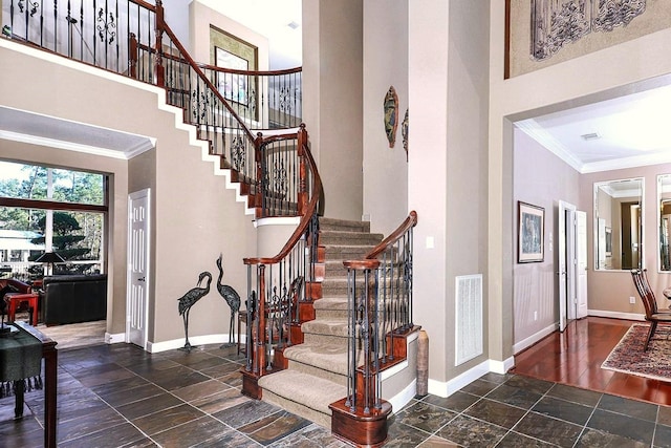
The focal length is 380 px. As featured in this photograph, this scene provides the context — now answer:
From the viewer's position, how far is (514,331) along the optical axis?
4758 mm

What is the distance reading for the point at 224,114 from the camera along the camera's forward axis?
280 inches

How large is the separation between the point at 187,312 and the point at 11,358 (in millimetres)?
2583

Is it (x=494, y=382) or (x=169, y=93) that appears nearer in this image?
(x=494, y=382)

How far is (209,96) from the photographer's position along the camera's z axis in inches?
276

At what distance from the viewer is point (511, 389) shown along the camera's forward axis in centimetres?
358

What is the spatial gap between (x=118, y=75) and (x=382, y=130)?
11.0 feet

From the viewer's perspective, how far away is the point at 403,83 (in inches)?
204

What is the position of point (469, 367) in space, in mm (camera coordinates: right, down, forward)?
(1328, 1427, 3754)

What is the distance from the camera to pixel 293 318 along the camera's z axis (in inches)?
156

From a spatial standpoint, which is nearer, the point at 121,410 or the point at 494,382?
the point at 121,410

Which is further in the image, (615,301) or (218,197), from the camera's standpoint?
(615,301)

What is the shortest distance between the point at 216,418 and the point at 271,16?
24.9 ft

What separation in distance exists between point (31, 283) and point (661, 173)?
12559 mm

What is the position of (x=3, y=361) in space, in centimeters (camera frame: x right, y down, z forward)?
(-207, 86, 236)

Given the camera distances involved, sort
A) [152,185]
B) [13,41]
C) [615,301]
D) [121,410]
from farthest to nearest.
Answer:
[615,301]
[152,185]
[13,41]
[121,410]

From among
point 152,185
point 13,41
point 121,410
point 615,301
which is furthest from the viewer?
point 615,301

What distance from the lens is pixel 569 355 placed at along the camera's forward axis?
15.7ft

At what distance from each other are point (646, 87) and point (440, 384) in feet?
10.2

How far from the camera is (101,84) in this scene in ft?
14.3

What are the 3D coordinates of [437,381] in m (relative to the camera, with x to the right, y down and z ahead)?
(0.93, 1.43, 3.44)

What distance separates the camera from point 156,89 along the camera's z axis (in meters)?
4.90

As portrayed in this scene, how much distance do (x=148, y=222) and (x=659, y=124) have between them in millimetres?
7365
